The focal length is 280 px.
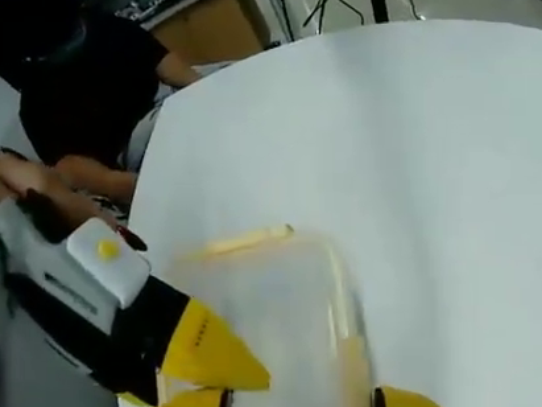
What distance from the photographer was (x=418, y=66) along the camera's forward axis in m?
0.269

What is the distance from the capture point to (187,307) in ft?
0.307

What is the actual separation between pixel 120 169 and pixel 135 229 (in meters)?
0.560

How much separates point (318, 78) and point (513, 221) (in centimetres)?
25.9

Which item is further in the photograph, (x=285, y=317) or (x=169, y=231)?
(x=169, y=231)

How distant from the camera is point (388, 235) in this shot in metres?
0.188

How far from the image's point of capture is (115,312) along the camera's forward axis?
0.263ft

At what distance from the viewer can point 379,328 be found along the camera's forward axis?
15.9 cm

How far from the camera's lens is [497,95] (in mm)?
212

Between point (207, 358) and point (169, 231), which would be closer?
point (207, 358)

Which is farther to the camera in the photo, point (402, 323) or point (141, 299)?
point (402, 323)

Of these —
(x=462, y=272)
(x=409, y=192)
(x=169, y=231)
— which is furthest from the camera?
(x=169, y=231)

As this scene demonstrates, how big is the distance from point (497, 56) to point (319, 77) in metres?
0.253

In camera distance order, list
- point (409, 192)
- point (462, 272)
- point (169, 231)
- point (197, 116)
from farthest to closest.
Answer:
1. point (197, 116)
2. point (169, 231)
3. point (409, 192)
4. point (462, 272)

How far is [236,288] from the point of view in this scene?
0.214m

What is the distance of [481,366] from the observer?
4.62 inches

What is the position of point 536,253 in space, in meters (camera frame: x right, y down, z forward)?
(0.196, 0.026, 0.134)

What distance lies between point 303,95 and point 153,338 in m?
0.288

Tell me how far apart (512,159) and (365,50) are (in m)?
0.230

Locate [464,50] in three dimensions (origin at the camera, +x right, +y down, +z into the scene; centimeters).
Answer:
(24.3, -22.1, 26.3)

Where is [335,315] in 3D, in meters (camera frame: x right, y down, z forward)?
(0.044, 0.076, 0.175)

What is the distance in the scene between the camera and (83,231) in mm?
84

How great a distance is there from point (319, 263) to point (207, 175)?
16.0 cm
